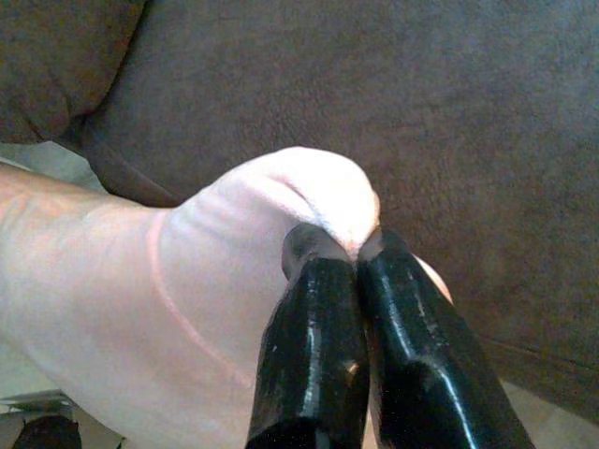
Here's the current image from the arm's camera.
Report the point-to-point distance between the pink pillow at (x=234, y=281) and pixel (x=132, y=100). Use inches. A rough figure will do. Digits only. 8
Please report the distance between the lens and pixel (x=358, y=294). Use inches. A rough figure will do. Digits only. 3
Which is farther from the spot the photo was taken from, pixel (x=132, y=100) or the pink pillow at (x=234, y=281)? pixel (x=132, y=100)
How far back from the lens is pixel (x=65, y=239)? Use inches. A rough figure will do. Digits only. 10
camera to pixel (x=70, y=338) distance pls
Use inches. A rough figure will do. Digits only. 10
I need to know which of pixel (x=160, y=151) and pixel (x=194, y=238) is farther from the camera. pixel (x=160, y=151)
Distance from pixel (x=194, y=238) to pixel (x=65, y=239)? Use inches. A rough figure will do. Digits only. 6
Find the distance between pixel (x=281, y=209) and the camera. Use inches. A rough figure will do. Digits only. 4
